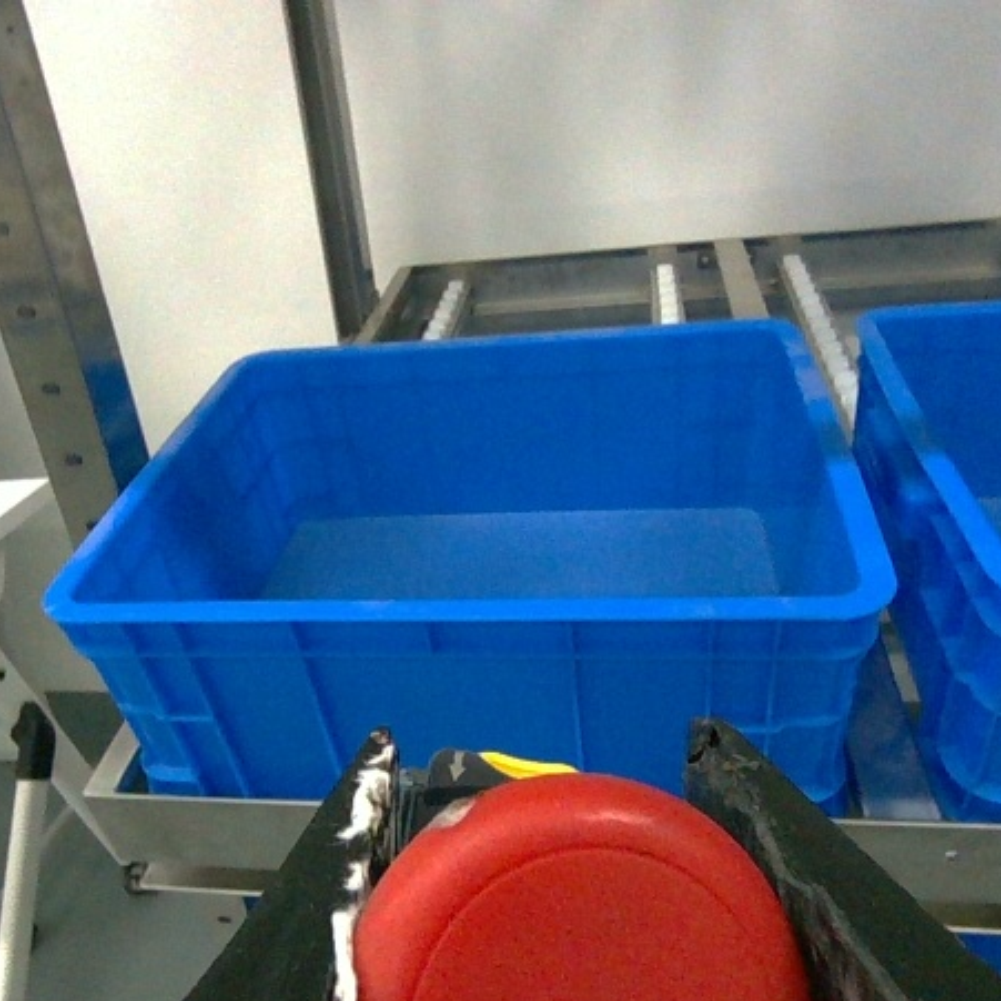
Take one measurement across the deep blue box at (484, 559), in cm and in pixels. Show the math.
Physical span ≈ 41.3 cm
Opposite edges: (74, 558), (889, 561)
Span in the image = sqrt((889 - 74)^2 + (561 - 558)^2) = 815 px
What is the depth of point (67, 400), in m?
0.559
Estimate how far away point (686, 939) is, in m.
0.068
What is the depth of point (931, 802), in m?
0.453
